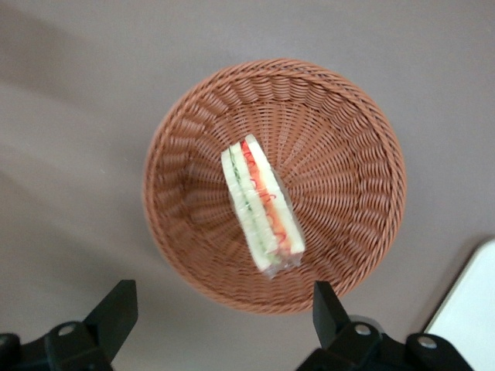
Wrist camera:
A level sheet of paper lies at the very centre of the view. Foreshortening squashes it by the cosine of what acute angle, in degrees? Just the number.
11
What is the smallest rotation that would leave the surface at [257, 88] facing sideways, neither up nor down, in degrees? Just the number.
28
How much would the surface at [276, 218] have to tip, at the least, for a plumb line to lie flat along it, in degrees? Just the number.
48
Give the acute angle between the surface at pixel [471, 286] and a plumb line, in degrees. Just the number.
87
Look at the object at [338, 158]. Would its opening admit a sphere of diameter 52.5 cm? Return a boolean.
false
